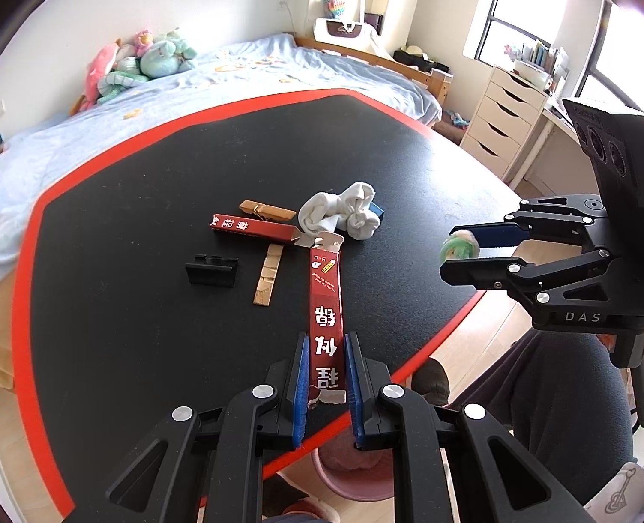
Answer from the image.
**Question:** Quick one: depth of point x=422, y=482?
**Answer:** 40 mm.

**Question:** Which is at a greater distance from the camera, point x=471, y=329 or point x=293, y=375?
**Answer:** Point x=471, y=329 is the more distant one.

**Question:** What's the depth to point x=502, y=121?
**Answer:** 1054 mm.

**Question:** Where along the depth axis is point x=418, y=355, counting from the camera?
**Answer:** Around 182 mm.

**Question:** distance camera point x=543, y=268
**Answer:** It's about 101 mm away.

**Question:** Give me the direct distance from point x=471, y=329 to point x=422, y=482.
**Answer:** roughly 829 mm

